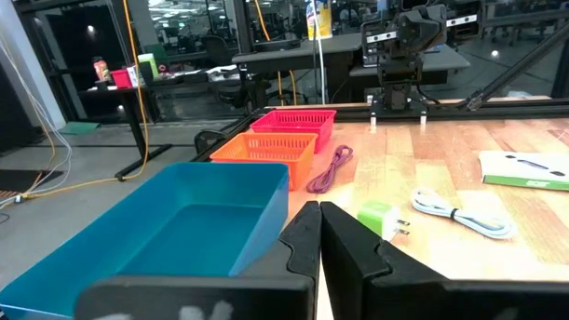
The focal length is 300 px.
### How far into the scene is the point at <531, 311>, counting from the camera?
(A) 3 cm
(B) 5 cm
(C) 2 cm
(A)

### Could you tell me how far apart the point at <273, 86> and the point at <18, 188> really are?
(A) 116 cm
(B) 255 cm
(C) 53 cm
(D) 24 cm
(B)

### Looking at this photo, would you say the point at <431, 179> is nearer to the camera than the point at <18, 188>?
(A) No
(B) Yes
(B)

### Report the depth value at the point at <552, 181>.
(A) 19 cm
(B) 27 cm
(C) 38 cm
(C)

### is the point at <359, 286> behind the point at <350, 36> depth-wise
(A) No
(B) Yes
(A)

